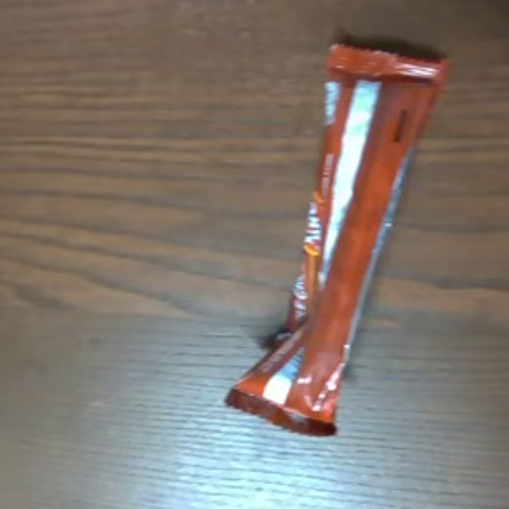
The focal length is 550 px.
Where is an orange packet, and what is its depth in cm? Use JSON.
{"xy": [381, 83], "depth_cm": 23.5}
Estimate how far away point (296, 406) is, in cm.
24.7
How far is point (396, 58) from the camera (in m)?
0.246
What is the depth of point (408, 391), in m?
0.271
